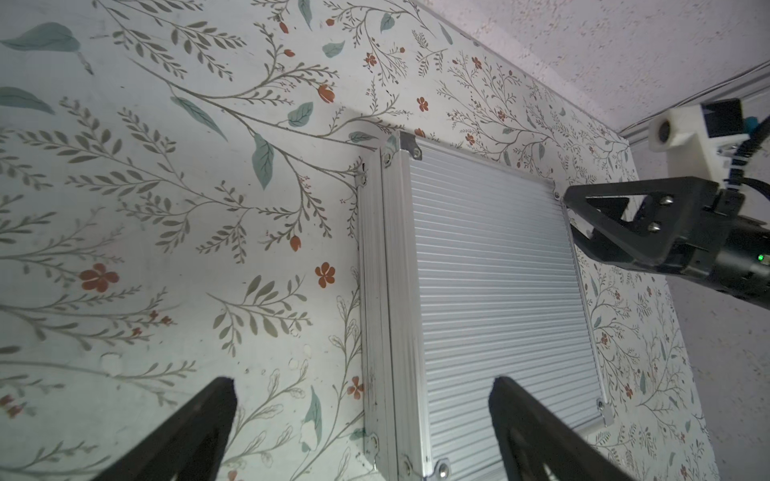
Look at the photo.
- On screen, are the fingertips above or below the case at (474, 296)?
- Below
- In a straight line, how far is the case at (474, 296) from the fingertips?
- Roughly 116 millimeters
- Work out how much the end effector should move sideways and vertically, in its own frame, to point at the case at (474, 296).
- 72 millimeters to the right and 29 millimeters down
